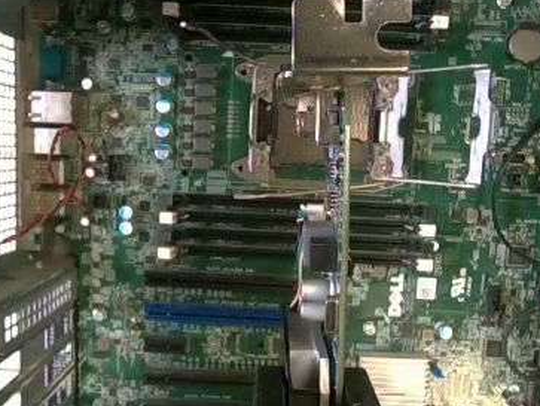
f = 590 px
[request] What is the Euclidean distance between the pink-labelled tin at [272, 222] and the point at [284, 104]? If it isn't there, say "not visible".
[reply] not visible
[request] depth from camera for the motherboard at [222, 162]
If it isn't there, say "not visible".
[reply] 34 cm
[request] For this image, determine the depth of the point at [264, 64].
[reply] 34 cm
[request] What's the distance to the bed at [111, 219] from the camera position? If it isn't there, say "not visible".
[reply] not visible
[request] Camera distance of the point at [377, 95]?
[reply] 34 cm
